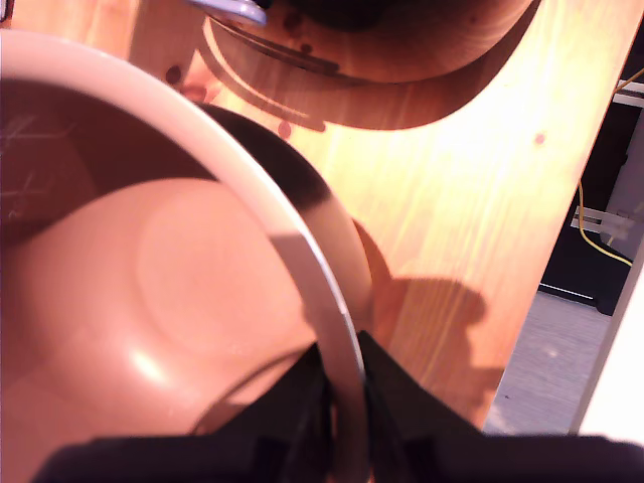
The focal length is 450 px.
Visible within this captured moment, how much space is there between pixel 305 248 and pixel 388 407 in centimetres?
3.5

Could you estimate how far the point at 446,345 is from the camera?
35.5cm

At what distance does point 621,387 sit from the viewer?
32.0 cm

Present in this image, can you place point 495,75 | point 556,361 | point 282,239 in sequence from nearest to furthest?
point 282,239 < point 495,75 < point 556,361

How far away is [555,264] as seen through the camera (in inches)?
36.93

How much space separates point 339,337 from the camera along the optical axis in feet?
0.323

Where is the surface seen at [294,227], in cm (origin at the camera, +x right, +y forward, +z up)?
(-0.6, 9.2, 0.2)

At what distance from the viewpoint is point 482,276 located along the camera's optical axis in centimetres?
34.2

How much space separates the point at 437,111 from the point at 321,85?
9.1 cm

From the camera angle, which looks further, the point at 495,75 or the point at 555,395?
the point at 555,395

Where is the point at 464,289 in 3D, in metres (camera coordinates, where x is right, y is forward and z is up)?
(0.106, 0.346, -0.038)

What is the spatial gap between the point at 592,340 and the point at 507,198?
2.810 ft

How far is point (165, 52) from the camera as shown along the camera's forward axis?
380 millimetres

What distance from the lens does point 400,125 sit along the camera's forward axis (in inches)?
13.48

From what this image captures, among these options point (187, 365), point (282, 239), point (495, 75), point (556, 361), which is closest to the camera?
point (282, 239)

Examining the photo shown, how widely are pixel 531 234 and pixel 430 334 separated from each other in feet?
0.348

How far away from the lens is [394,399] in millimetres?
91

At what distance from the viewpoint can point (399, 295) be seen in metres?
0.359

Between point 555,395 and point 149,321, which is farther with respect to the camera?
point 555,395

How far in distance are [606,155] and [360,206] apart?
2.380 feet

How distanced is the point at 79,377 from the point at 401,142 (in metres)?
0.259

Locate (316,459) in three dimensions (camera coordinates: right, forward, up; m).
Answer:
(-0.002, 0.097, -0.047)

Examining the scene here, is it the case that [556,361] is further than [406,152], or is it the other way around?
[556,361]
